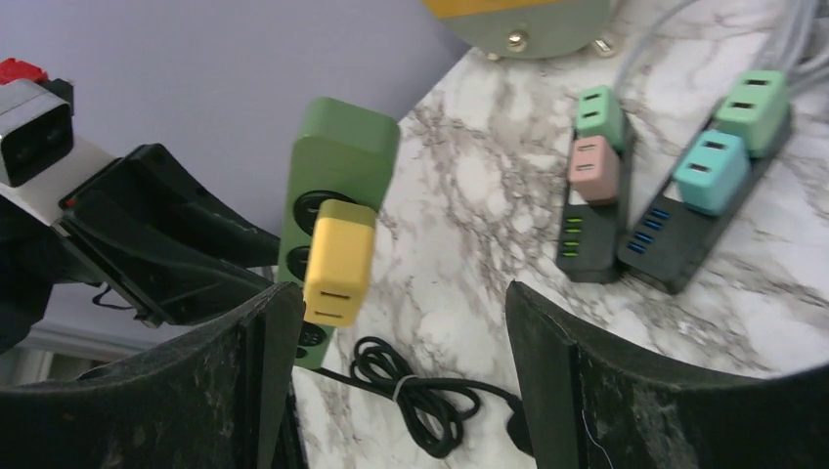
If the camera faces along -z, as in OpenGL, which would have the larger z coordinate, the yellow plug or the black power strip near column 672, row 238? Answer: The yellow plug.
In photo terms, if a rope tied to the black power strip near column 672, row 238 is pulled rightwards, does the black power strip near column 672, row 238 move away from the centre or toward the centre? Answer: Away from the centre.
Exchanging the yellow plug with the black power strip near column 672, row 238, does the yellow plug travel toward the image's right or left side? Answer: Right.
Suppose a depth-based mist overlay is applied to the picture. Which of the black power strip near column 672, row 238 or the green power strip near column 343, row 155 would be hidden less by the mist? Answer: The green power strip.
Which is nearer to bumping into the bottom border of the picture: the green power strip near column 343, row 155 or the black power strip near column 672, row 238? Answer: The black power strip.
